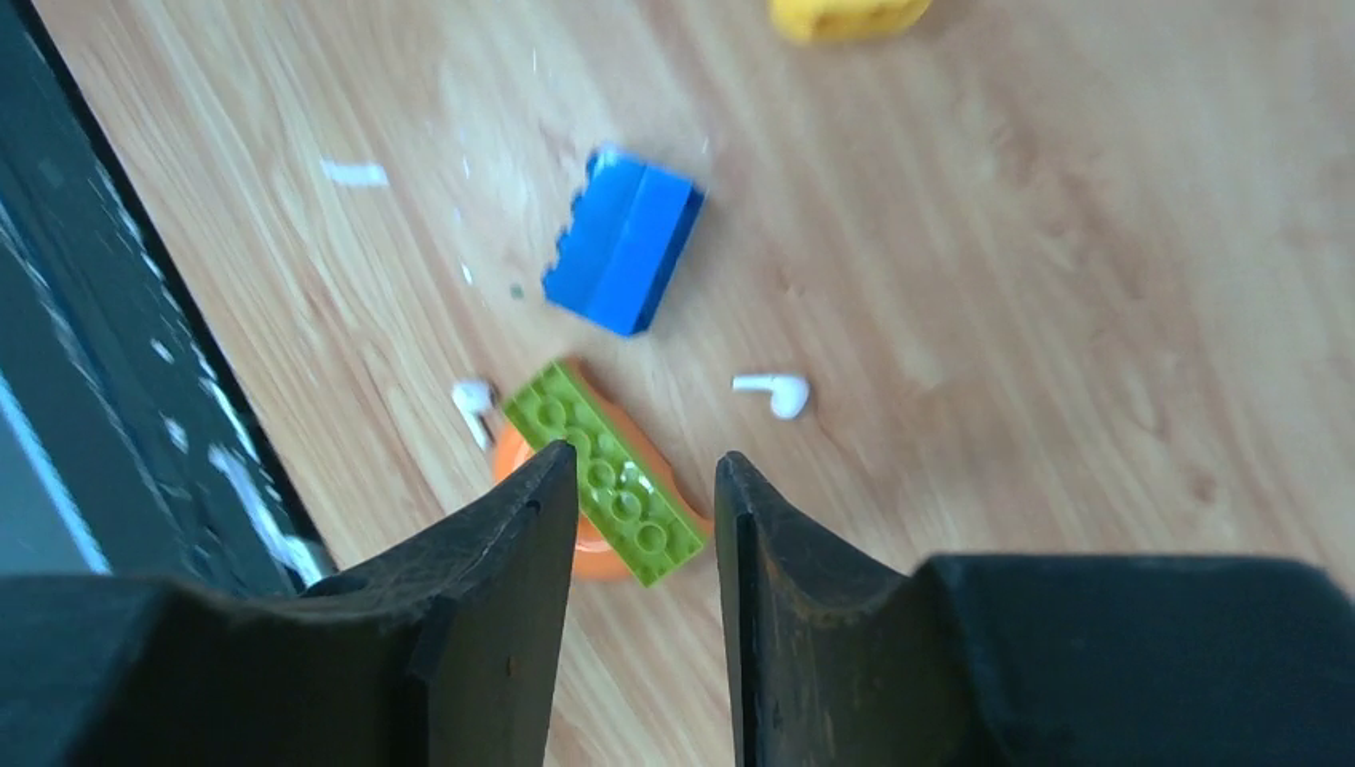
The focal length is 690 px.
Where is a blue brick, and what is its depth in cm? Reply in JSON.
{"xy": [636, 203], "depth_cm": 25.9}
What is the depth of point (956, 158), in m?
0.27
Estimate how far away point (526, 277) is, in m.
0.30
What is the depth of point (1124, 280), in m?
0.26
